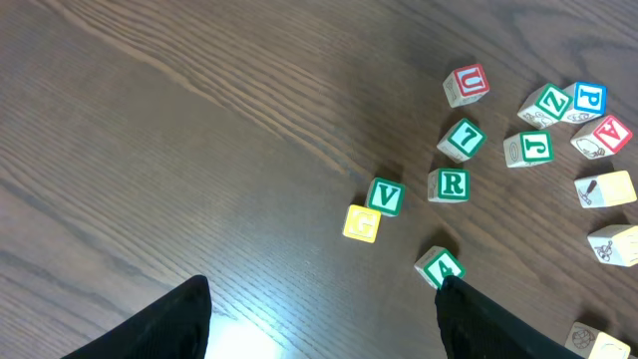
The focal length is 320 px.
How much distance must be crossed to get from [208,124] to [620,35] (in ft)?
1.53

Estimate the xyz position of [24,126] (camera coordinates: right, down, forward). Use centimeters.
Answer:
(-32.8, -5.9, 35.3)

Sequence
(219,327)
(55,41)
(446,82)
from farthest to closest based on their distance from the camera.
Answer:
(55,41) → (446,82) → (219,327)

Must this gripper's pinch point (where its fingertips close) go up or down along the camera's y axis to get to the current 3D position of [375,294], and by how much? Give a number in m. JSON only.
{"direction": "down", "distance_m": 0.081}

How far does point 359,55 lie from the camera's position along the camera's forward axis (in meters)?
0.36

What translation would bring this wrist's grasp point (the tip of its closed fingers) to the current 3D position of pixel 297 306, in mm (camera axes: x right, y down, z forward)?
(-23, 93, 228)

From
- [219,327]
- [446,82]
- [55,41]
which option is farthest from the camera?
[55,41]

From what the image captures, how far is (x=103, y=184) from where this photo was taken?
34.3cm

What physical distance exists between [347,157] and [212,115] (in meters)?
0.15

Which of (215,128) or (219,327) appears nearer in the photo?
(219,327)

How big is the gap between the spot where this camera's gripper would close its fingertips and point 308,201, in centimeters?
24.3

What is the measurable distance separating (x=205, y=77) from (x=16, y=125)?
0.705 feet

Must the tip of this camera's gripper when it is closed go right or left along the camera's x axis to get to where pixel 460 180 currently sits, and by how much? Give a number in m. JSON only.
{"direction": "right", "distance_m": 0.133}

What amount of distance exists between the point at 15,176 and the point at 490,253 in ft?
1.67

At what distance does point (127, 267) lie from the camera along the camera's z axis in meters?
0.33

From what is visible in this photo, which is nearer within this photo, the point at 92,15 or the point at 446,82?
the point at 446,82

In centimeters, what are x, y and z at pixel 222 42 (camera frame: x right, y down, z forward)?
(-11.1, -15.5, 36.4)

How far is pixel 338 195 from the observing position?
33.8cm

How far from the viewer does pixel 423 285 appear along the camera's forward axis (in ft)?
1.06

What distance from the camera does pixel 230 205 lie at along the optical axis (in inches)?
13.30

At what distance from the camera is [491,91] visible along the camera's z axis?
1.151 ft

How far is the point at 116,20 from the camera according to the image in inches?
14.56

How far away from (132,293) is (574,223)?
459 mm

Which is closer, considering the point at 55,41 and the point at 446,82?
the point at 446,82

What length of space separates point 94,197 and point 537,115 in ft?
1.54

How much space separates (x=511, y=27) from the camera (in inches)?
14.21

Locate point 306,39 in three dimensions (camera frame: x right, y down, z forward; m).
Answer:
(-0.017, -0.158, 0.363)
